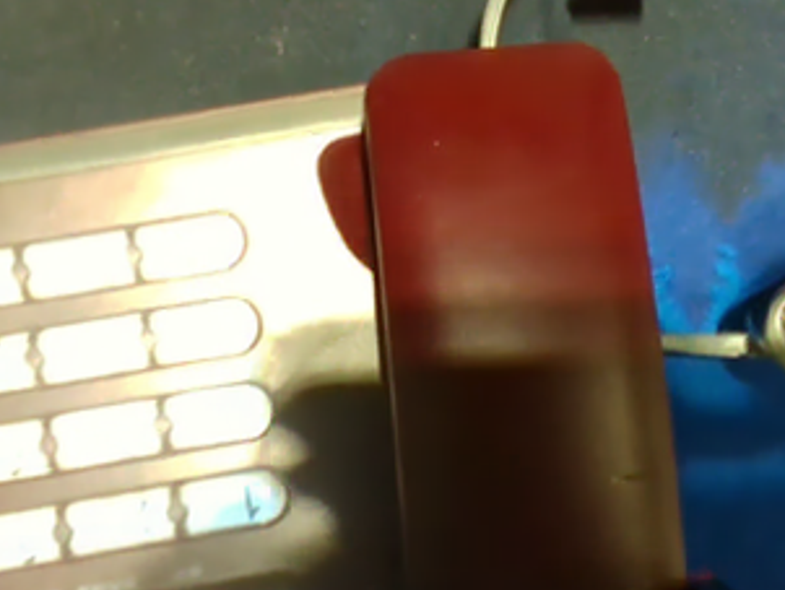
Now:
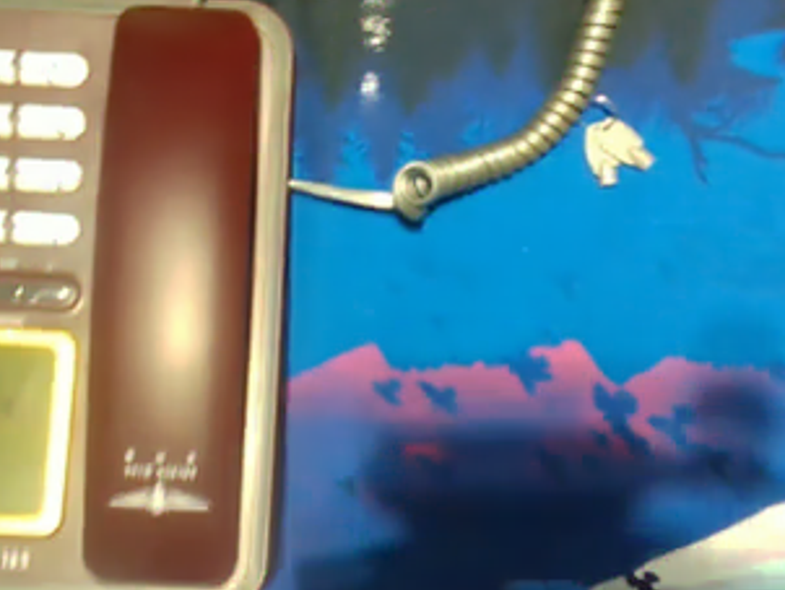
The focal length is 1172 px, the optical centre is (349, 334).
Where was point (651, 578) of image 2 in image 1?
out of view
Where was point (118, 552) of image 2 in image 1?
out of view
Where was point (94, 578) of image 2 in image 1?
out of view
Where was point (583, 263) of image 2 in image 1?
out of view
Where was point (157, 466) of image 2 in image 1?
out of view
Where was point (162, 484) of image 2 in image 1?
out of view
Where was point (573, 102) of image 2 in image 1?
out of view
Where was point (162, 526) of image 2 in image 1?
out of view
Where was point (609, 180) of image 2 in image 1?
out of view
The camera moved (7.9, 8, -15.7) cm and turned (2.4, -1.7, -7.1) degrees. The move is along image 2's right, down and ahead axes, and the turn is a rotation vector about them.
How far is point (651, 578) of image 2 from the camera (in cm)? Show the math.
Match in image 1: out of view, so can't triangulate
Estimated depth ≈ 45.1 cm
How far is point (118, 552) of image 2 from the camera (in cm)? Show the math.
Match in image 1: out of view, so can't triangulate
Estimated depth ≈ 38.9 cm
